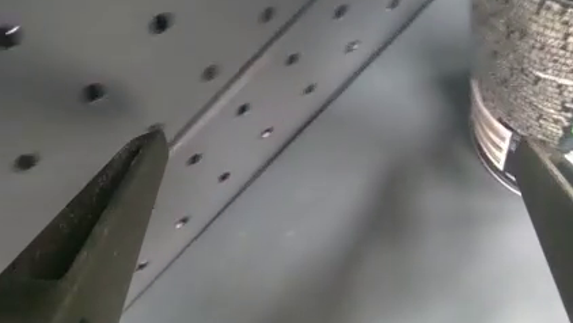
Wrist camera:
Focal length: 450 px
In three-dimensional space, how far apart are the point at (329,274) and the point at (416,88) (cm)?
Roughly 8.6 cm.
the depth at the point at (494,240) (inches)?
Depth: 6.3 in.
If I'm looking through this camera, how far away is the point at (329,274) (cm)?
17.5 cm or so.
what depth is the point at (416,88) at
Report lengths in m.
It's roughly 0.187 m from the lens.
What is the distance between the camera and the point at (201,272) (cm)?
19.1 cm, roughly.
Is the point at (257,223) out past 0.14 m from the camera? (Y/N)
Y
